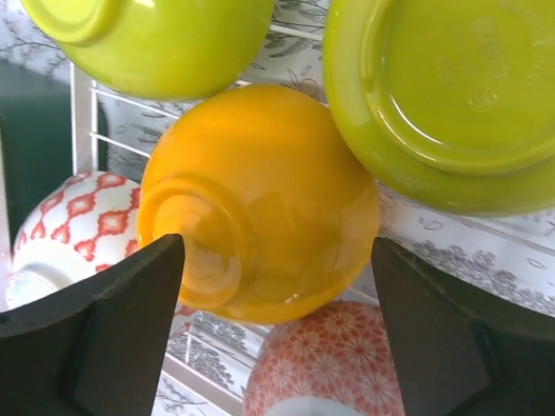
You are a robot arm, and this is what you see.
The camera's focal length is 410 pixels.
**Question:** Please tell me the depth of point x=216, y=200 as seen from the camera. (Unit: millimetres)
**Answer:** Roughly 134 millimetres.

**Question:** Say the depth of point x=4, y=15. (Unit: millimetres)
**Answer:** Roughly 319 millimetres.

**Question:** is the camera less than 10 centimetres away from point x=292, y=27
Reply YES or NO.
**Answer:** NO.

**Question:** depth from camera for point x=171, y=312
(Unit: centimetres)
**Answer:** Roughly 13.9 centimetres.

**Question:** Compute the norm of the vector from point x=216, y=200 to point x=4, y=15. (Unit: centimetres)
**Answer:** Roughly 30.8 centimetres.

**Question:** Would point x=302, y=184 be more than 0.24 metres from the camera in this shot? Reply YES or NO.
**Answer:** NO.

